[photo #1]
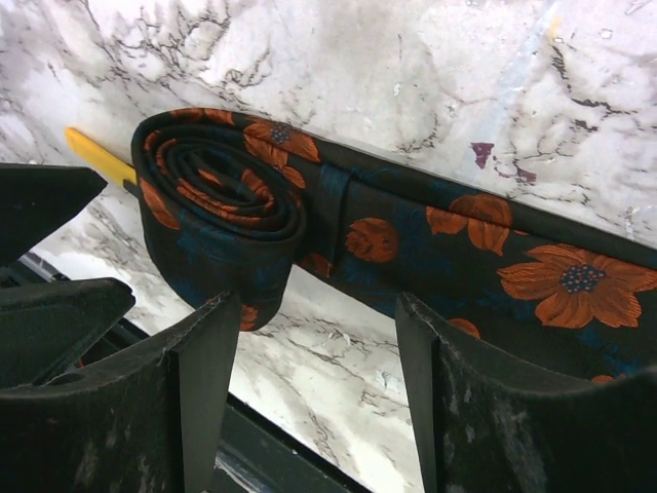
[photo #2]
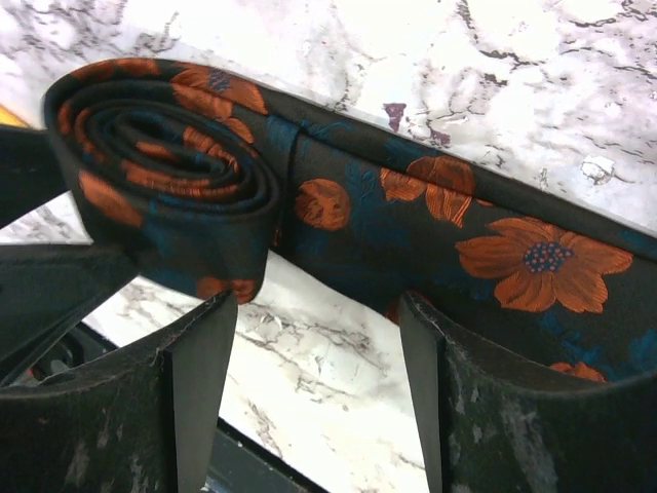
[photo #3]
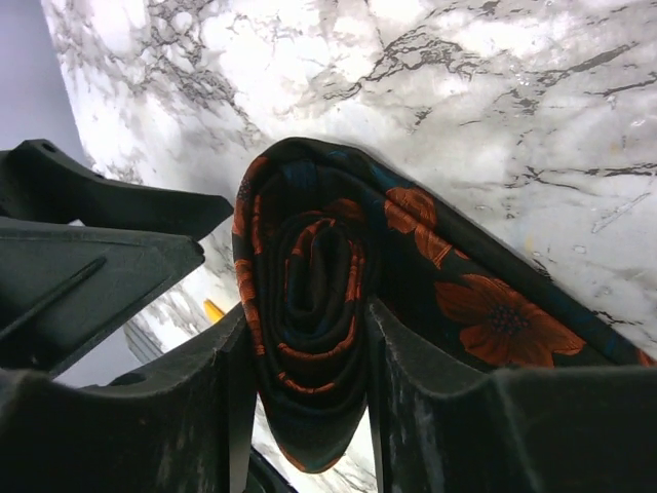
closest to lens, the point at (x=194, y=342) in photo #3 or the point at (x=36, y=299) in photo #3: the point at (x=194, y=342) in photo #3
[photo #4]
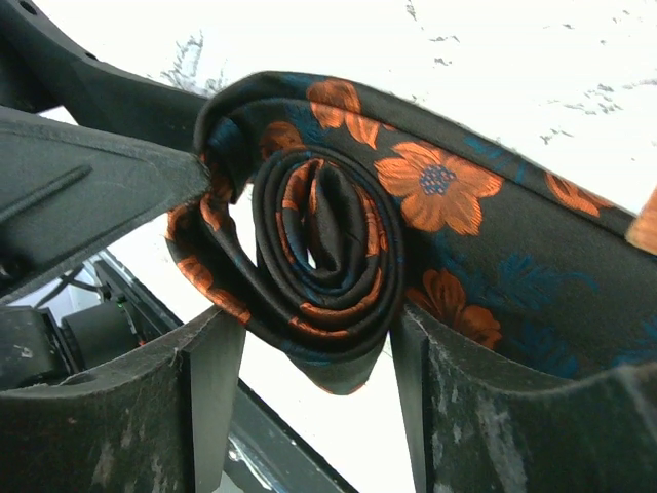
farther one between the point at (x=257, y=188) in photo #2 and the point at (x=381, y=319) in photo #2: the point at (x=381, y=319) in photo #2
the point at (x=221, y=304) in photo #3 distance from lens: 12 inches
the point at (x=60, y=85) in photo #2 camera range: 6 inches
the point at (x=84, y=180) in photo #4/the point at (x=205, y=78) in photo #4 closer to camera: the point at (x=84, y=180) in photo #4
